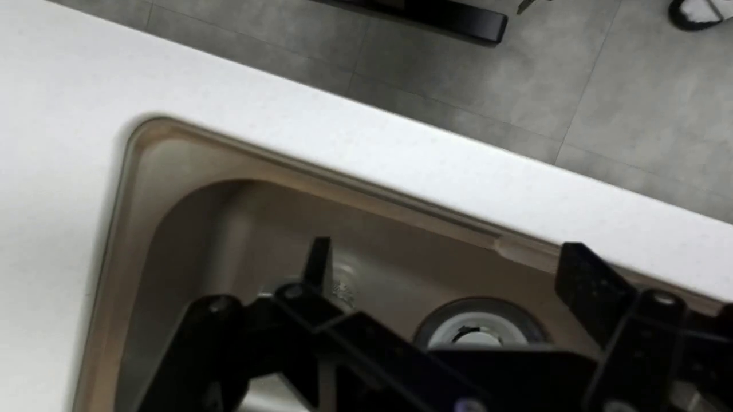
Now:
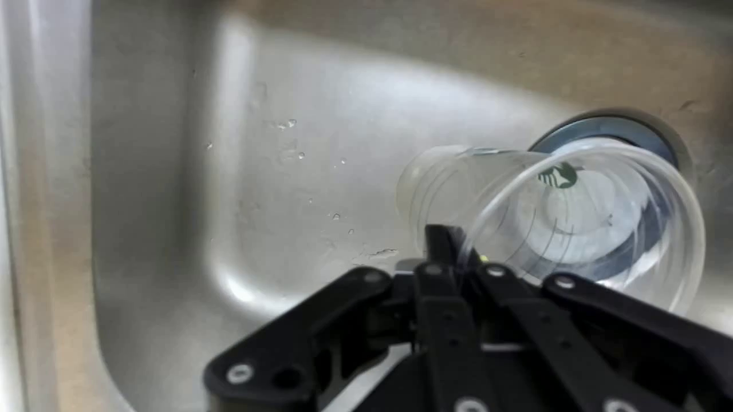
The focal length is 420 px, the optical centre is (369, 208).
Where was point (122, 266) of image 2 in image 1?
[136, 362]
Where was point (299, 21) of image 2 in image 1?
[277, 219]
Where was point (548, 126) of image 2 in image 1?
[440, 302]
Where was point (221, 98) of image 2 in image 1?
[224, 257]
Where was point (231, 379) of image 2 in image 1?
on the gripper
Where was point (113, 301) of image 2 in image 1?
[126, 383]
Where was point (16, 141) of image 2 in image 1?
[99, 305]
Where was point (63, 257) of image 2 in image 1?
[106, 359]
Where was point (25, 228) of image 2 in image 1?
[92, 343]
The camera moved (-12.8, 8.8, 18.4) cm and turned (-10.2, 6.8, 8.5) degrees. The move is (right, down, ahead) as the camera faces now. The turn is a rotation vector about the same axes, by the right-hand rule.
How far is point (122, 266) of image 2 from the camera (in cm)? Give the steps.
Same point in image 1: (136, 362)
Lens distortion: small
With the camera's turn undone = (136, 362) rotated by (10.2, -6.8, -8.5) degrees = (103, 326)
Shift in y = 326 - 266 = 60 px
Pixels from centre = 326 - 208 = 118 px
Depth = (focal length * move down - pixels from centre * move ahead) / shift = (420 * 8.8 - 118 * 18.4) / 60 = (3696 - 2171.2) / 60 = 1524.8 / 60 = 25.4 cm
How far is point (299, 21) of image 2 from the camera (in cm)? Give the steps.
Same point in image 1: (277, 219)
Lens distortion: small
With the camera's turn undone = (277, 219) rotated by (10.2, -6.8, -8.5) degrees = (219, 161)
Shift in y = 161 - 21 = 140 px
Pixels from centre = 161 - 208 = -47 px
Depth = (focal length * move down - pixels from centre * move ahead) / shift = (420 * 8.8 - (-47) * 18.4) / 140 = (3696 - (-864.8)) / 140 = 4560.8 / 140 = 32.6 cm
